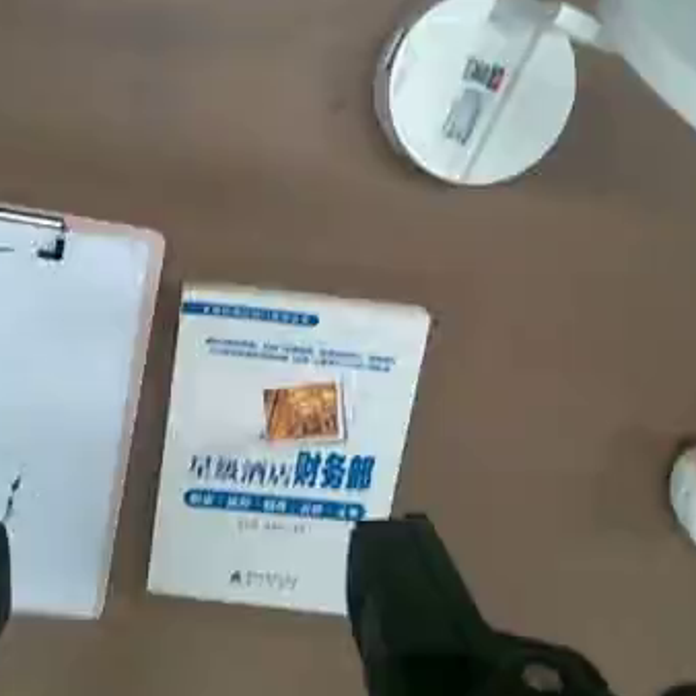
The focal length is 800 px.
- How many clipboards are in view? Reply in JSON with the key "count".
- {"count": 1}
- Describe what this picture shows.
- A brown tabletop is seen from above with a white book with blue Chinese lettering, a clipboard holding white paper, a round white base at the top, and dark gripper parts at the bottom edge.
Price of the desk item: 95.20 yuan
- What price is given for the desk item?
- The price given for the desk item is 95.20 yuan.
- what depth is the blue-and-white book @ (291, 447) at
Measure in meters.
- About 0.564 m from the camera.
- Set the gripper width for the blue-and-white book @ (291, 447): how wide is it in meters?
- Somewhere near 0.170 m.
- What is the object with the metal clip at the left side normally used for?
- Holding paper for writing
